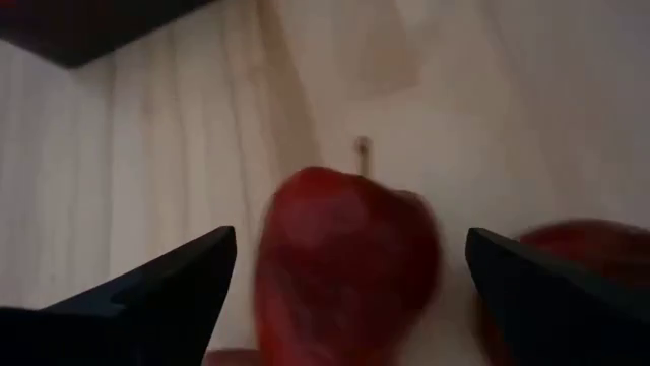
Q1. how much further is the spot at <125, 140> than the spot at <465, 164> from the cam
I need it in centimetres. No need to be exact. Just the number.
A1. 5

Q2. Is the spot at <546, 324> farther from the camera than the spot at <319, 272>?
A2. No

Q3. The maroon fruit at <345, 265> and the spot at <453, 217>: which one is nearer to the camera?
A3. maroon fruit at <345, 265>

